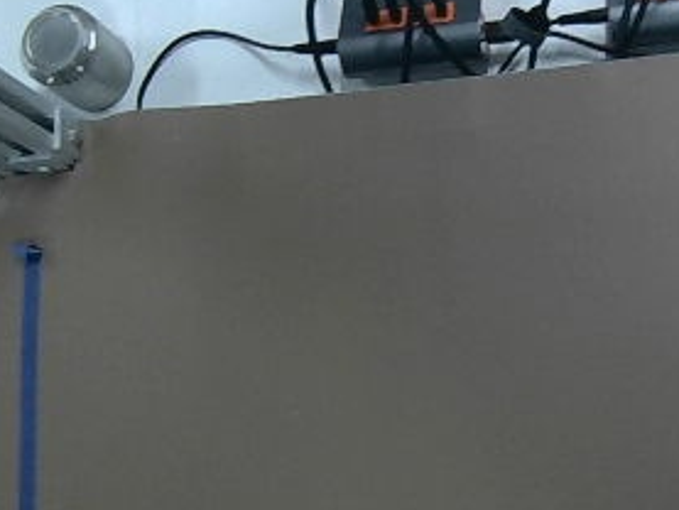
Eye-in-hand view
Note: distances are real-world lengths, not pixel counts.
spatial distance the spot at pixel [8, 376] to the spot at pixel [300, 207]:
0.194 m.
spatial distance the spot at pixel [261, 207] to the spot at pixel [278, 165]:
0.026 m.
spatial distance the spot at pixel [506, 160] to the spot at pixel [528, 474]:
0.170 m.
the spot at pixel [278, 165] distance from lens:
0.656 m.
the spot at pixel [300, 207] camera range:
0.645 m.
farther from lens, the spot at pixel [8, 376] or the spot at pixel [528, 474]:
The spot at pixel [8, 376].
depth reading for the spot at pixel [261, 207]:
0.653 m.
